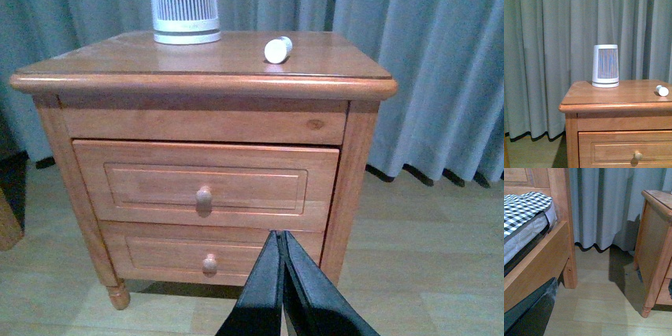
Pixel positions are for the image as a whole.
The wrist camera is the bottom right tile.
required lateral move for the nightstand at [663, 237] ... Right
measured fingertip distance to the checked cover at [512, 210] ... 35 centimeters
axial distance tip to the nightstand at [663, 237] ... 32 centimeters
